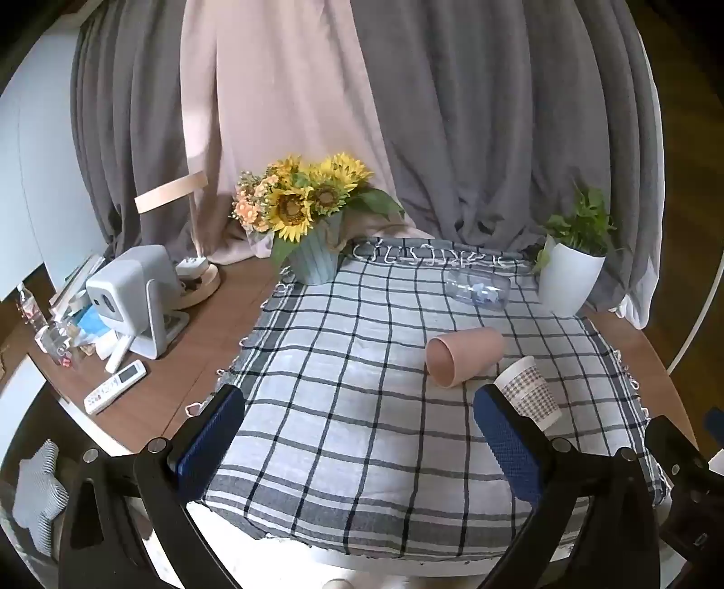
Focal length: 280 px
How do the white plant pot located at (570, 281) and the projector located at (136, 295) compare, which is closer to the camera? Return JSON. Answer: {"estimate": "projector"}
How do the pink cup located at (464, 356) and the sunflower pot located at (312, 261) compare, which is closer to the camera? Return JSON. Answer: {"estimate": "pink cup"}
How do the checked cloth located at (353, 408) and pixel (255, 332) compare, which is closer to the camera? Return JSON. Answer: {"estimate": "checked cloth located at (353, 408)"}
How do pixel (273, 474) and pixel (588, 350) compare, which is closer to the camera? Return JSON. Answer: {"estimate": "pixel (273, 474)"}
